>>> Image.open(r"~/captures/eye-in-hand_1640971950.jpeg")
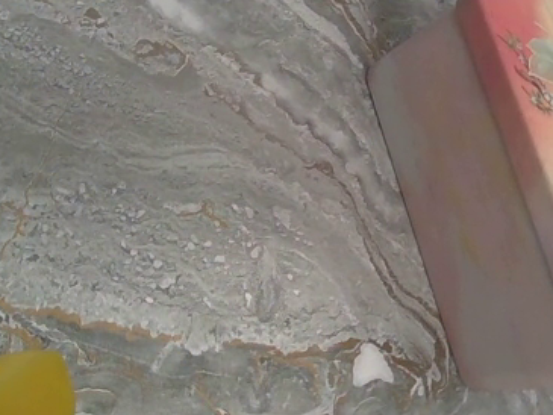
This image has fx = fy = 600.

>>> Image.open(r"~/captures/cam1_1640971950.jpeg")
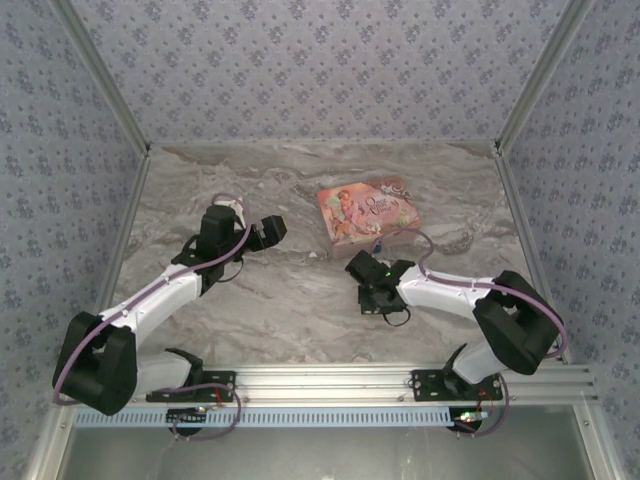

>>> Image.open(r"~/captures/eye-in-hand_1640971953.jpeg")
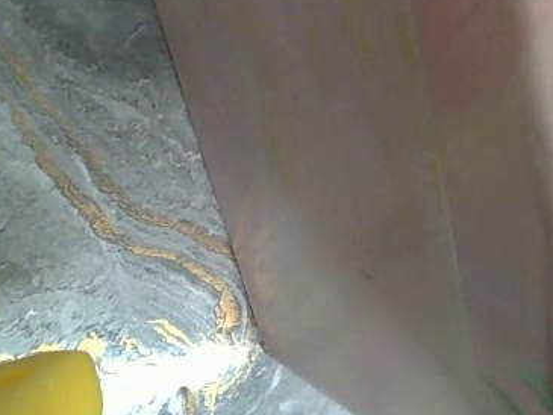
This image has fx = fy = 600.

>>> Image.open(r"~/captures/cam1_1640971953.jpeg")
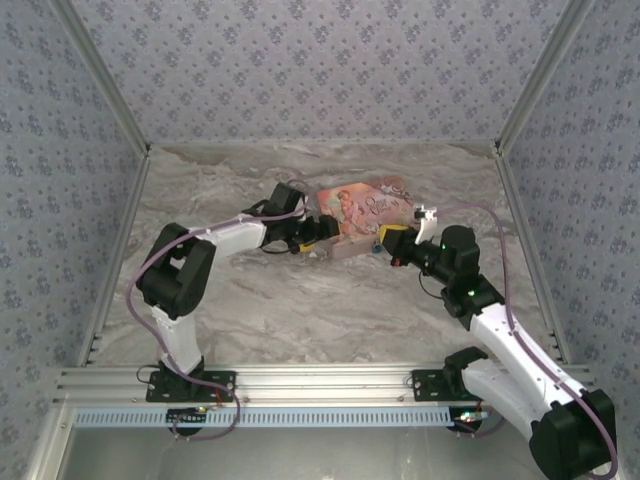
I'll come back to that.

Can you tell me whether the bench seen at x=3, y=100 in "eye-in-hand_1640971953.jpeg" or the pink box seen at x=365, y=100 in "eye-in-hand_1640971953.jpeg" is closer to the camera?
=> That would be the pink box.
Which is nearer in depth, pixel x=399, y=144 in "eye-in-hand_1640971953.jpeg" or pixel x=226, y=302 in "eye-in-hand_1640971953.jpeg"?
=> Should be pixel x=399, y=144 in "eye-in-hand_1640971953.jpeg".
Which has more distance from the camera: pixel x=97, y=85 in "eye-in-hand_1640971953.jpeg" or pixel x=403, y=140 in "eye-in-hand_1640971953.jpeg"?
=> Pixel x=97, y=85 in "eye-in-hand_1640971953.jpeg", I'd say.
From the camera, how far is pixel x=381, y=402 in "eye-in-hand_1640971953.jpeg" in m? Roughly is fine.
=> About 0.11 m.
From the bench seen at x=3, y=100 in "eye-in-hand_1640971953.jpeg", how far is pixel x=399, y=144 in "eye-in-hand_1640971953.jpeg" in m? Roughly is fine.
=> Estimated: 0.07 m.
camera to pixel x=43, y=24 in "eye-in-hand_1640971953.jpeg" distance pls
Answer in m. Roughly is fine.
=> The depth is 0.11 m.
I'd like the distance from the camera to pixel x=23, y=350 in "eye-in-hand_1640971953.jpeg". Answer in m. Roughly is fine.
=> Roughly 0.12 m from the viewpoint.
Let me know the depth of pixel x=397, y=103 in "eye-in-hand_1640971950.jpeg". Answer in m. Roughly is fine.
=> 0.29 m or so.
